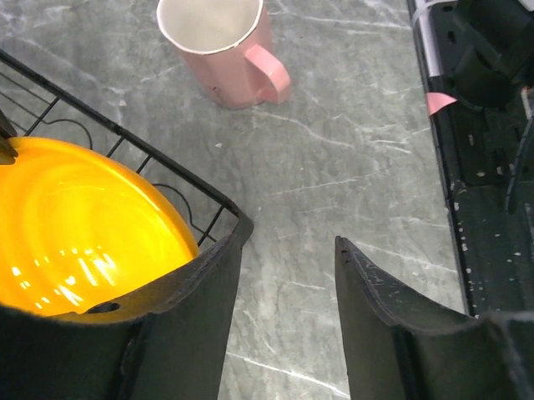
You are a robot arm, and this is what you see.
Q1. Suppose the dish rack seen at (25, 93) gets flicked horizontally so it crosses the whole picture before leaving. Does it go right or left?
A1. right

Q2. For someone standing behind the camera and looking the same way, is the orange-yellow bowl seen at (67, 232) to their left or right?
A2. left

Q3. For the pink mug seen at (217, 31) to switch to the other side of the gripper, must it move right or left in the camera's view?
A3. right

